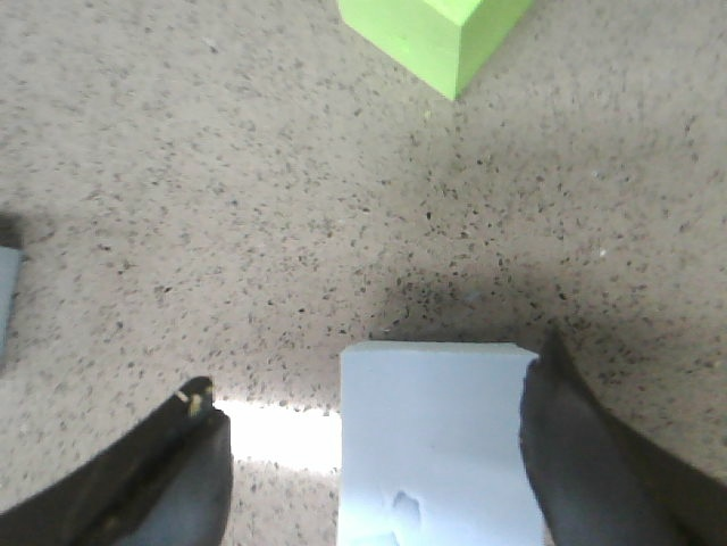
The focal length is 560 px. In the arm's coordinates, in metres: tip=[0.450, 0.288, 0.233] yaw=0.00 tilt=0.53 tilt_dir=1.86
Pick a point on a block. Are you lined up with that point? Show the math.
Block: pixel (443, 40)
Going straight down, the gripper lands at: (401, 392)
Error right in the picture ≈ 0.017 m
Error up in the picture ≈ 0.115 m
Picture right, in the arm's axes = (cos(yaw), sin(yaw)) = (cos(0.00), sin(0.00)) = (1.000, 0.000)
Picture up, in the arm's axes = (-sin(yaw), cos(yaw)) = (0.000, 1.000)
Move = error right × picture right + error up × picture up = 0.017 × (1.000, 0.000) + 0.115 × (0.000, 1.000) = (0.017, 0.115) m
Goal = tip + move = (0.450, 0.288) + (0.017, 0.115) = (0.467, 0.403) m
Distance to move = √(0.017² + 0.115²) = 0.116 m
Lined up (within 0.02 m)? 0.116 ≥ 0.02, so no
